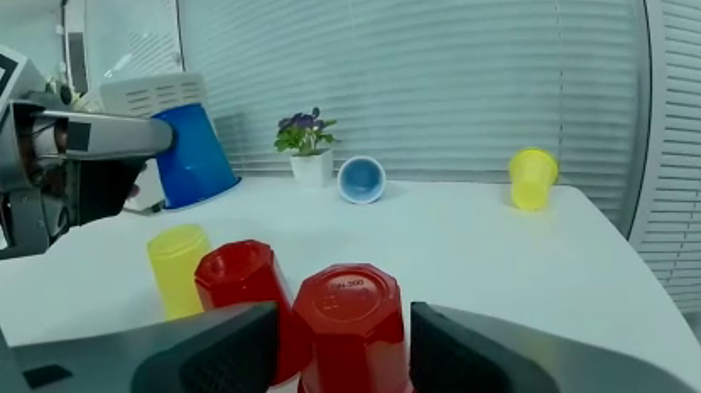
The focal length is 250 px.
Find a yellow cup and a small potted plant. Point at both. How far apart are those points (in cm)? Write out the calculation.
Yellow cup: at (534, 169), depth ≈ 29.3 cm
Small potted plant: at (301, 134), depth ≈ 45.2 cm
Gap in the image plane ≈ 33.6 cm
Depth gap = 45.2 - 29.3 = 15.9 cm
Total distance = sqrt(gap in the image plane^2 + depth gap^2) = sqrt(33.6^2 + 15.9^2) = 37.2 cm
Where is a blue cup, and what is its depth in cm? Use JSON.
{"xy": [196, 172], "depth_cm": 17.8}
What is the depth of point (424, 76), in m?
0.43
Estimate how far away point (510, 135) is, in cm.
39.2
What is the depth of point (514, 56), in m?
0.35
